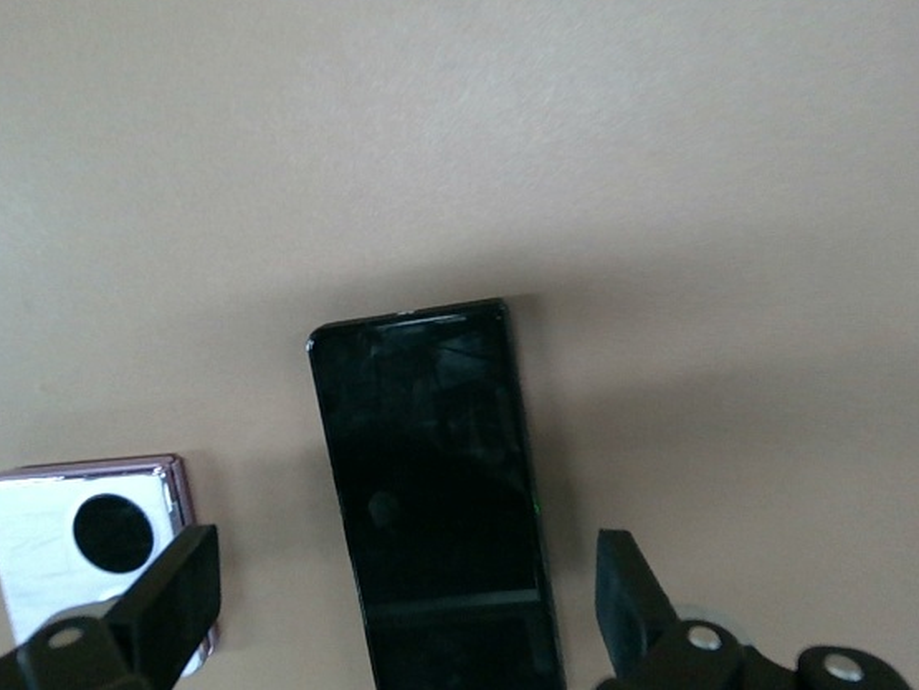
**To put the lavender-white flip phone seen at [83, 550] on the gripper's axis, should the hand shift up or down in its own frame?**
Down.

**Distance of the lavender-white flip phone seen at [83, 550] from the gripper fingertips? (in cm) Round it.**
15 centimetres.

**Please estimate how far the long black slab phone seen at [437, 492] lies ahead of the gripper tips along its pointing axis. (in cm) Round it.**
6 centimetres.

